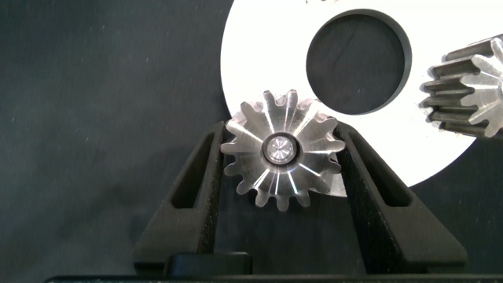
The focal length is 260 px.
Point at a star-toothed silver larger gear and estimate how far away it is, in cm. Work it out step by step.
Position in the image: (284, 146)
Edges: (273, 197), (293, 90)
Size in the image = sqrt((293 - 273)**2 + (197 - 90)**2) = 109 px
Real size ~ 4.4 cm
Depth = focal length * real size / size in the image = 260 * 4.4 / 109 = 10.5 cm
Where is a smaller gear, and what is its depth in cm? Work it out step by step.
Position in the image: (465, 101)
Edges: (462, 49), (462, 132)
Size in the image = 132 - 49 = 83 px
Real size ~ 3.7 cm
Depth = focal length * real size / size in the image = 260 * 3.7 / 83 = 11.6 cm
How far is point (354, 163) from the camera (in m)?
0.09
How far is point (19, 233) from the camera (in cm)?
17.4
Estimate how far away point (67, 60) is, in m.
0.15
